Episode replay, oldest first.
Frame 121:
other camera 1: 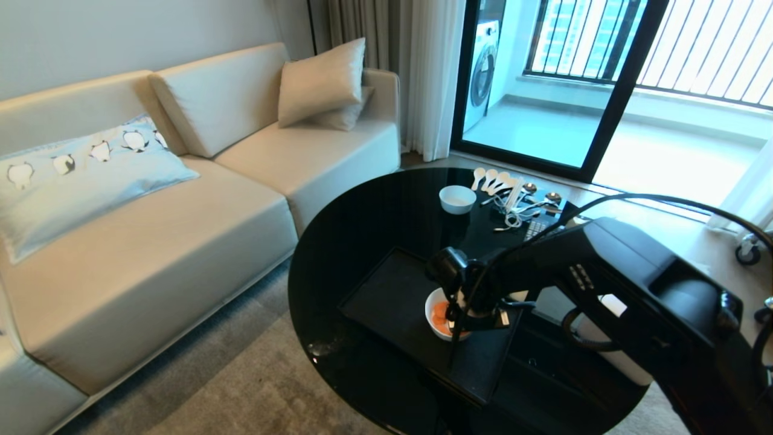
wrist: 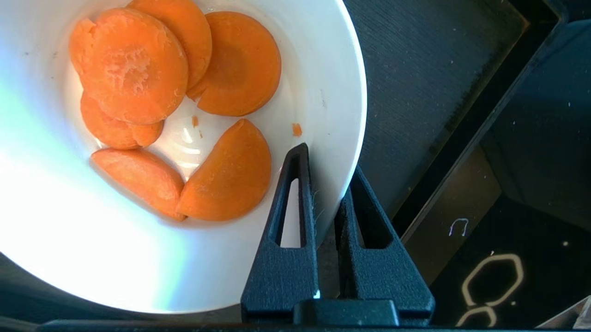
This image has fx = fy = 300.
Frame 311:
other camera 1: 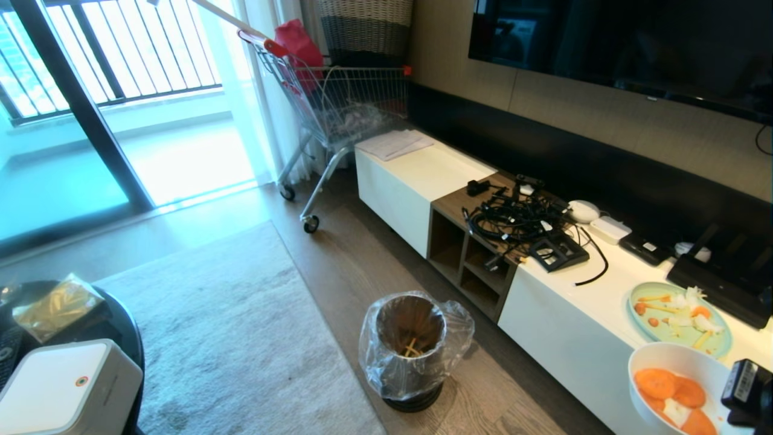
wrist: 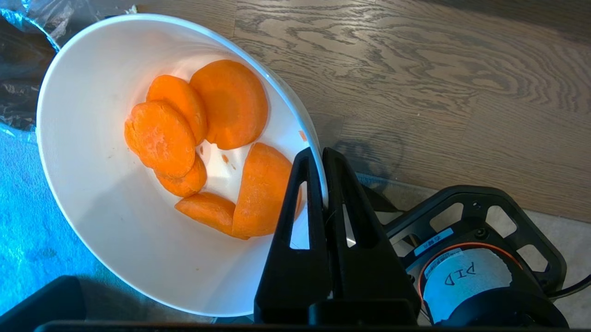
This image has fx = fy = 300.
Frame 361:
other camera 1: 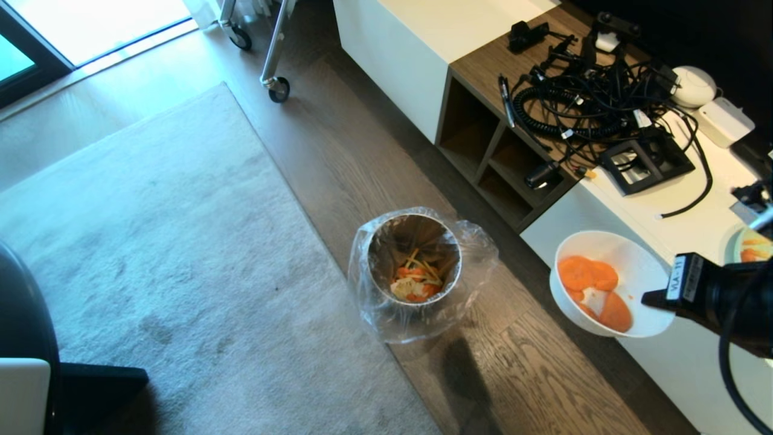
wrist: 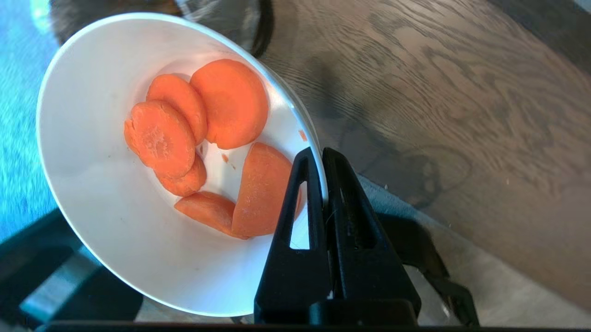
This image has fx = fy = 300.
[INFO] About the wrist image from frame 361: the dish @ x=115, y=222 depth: 14.5 cm.
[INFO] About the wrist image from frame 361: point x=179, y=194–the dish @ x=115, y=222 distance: 3.3 cm.
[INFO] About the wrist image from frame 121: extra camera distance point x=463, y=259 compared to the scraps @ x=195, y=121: 7.1 cm.
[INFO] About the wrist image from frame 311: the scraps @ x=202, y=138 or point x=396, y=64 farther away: Point x=396, y=64.
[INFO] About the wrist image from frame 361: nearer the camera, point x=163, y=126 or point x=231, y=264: Point x=163, y=126.
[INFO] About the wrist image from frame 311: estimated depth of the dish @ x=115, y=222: 15.5 cm.
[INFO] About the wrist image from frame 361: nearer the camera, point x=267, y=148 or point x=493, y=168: Point x=267, y=148.
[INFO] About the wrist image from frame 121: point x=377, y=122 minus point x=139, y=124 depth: 2.8 cm.
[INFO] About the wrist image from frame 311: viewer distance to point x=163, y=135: 14.1 cm.
